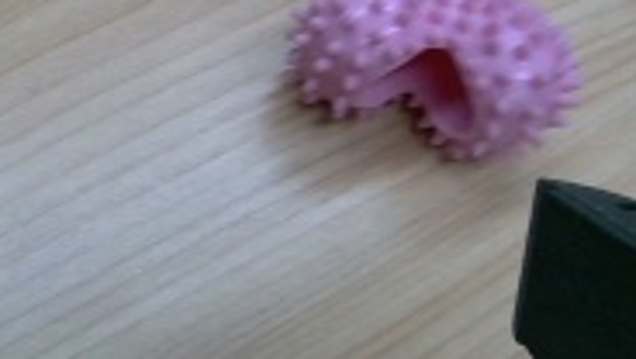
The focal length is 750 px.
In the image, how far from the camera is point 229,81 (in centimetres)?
17.4

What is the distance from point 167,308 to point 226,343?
13mm

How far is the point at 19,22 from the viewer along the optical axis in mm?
168

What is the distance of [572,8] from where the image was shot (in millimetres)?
209

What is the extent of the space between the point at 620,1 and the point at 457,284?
0.10 metres

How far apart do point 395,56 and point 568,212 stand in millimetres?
67

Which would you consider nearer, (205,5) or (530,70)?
(530,70)

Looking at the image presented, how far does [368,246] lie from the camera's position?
0.16 meters

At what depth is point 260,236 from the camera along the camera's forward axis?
0.515ft

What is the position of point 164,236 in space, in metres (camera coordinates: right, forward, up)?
(-0.032, 0.152, -0.012)

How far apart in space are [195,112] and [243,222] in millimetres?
29

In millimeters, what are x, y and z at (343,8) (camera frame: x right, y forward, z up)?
(4, 153, 34)

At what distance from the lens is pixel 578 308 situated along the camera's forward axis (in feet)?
0.30

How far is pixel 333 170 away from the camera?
0.17 meters

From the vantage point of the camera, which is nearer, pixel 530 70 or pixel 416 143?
pixel 530 70

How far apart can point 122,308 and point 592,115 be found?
119 millimetres

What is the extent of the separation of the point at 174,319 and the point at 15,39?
7.6 centimetres

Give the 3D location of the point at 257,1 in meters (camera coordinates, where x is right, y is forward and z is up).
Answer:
(-0.015, 0.187, 0.044)

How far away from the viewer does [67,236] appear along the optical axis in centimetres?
14.6

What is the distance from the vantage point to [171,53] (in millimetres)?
174

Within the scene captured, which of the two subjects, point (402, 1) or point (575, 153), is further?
point (575, 153)
